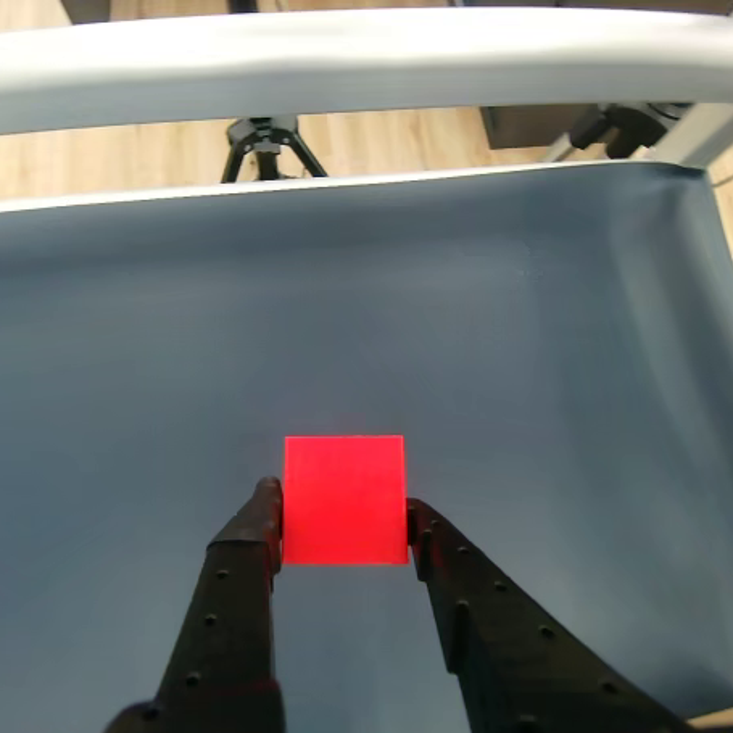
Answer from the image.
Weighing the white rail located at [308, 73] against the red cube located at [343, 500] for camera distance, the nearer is the red cube.
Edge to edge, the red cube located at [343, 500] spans 3.6 cm.
